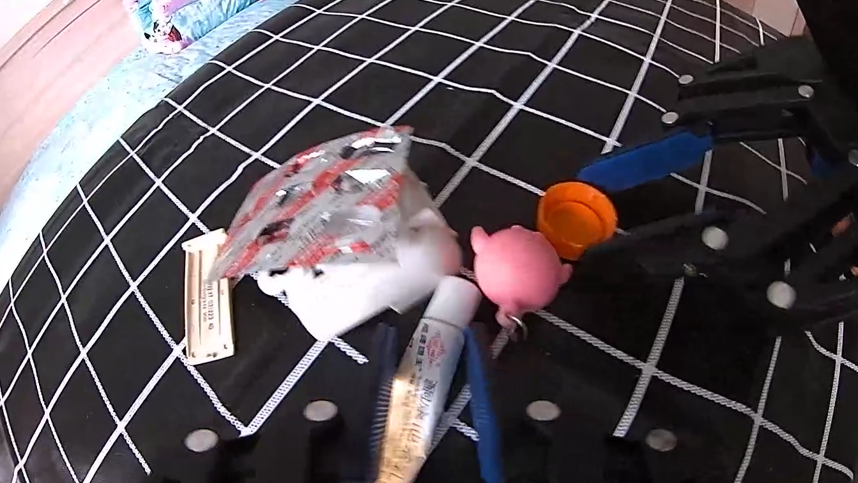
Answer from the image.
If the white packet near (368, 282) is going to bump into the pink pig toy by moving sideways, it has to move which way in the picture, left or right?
Right
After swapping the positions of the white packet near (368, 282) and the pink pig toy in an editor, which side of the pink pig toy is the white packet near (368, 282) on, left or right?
Right
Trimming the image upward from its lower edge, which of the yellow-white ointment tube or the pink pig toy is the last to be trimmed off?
The pink pig toy
